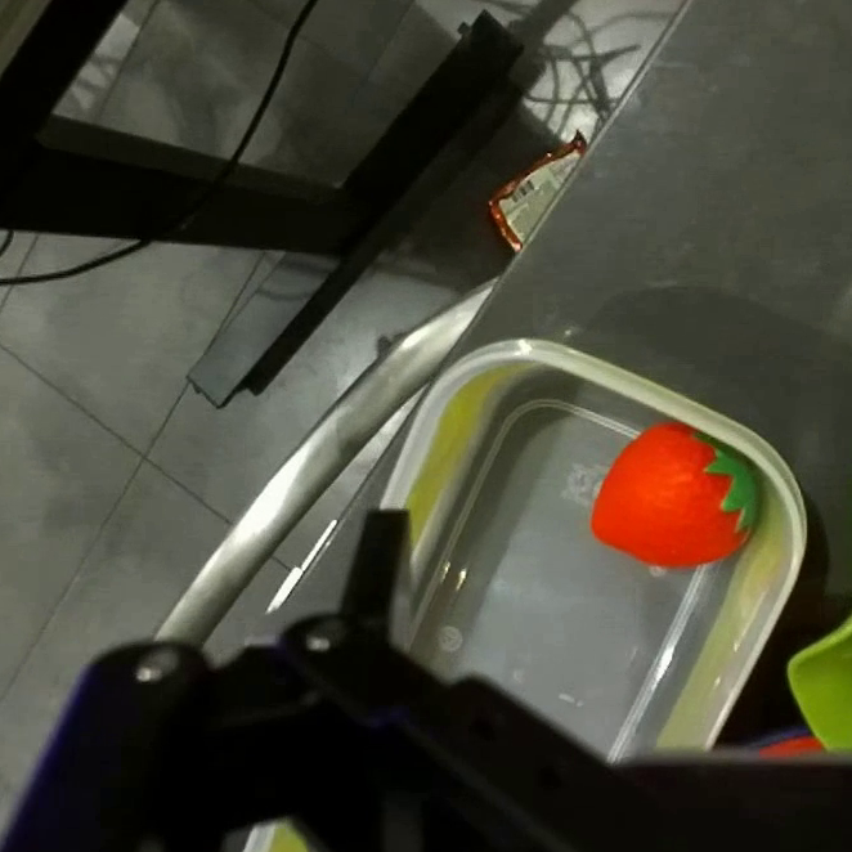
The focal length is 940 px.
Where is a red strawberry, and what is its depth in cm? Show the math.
Location: (653, 506)
Endpoints: (610, 467), (747, 535)
Span in pixels = sqrt((747 - 610)^2 + (535 - 467)^2) = 153 px
Actual span: about 4.5 cm
Distance from the camera = focal length * actual span / span in pixels = 940 * 4.5 / 153 = 27.6 cm
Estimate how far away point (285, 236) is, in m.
0.975
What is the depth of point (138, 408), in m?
1.348
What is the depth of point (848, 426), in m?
0.303
